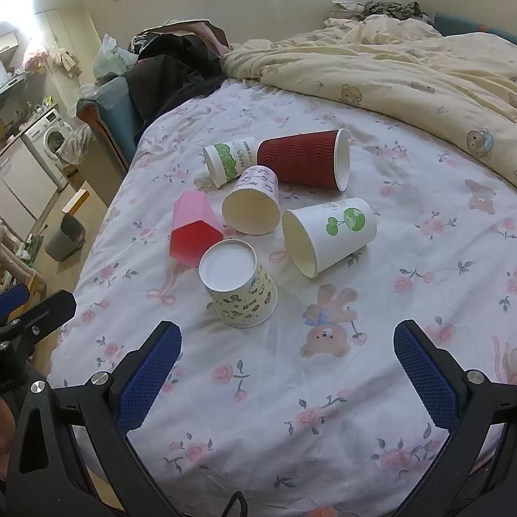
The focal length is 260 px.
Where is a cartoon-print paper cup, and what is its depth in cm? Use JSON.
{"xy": [242, 291], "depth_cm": 21.3}
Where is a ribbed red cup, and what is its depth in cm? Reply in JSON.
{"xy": [315, 159], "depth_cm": 31.1}
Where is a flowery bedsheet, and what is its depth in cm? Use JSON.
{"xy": [502, 287], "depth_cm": 20.2}
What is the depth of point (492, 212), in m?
0.261
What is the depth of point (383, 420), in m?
0.164
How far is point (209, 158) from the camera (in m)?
0.364
